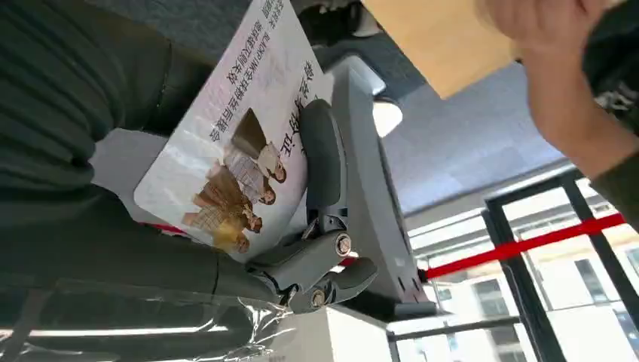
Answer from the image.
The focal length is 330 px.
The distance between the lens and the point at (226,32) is 129.2 centimetres.
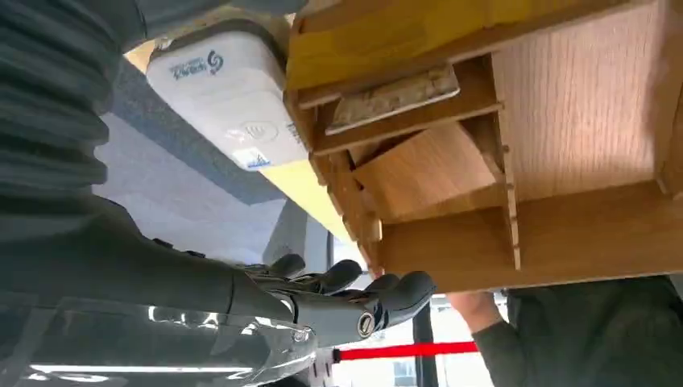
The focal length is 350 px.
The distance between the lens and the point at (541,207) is 29.0 centimetres.
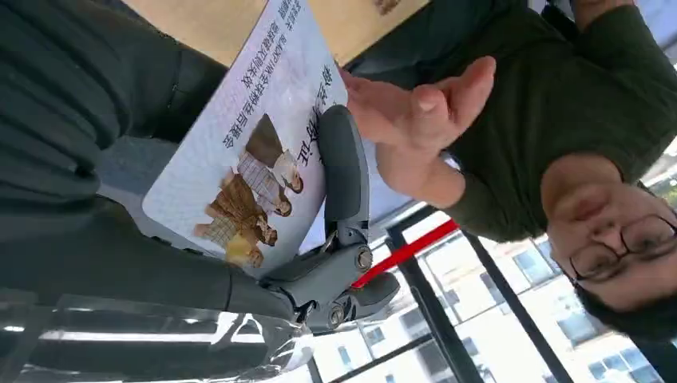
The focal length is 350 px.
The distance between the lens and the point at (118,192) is 165.6 centimetres.
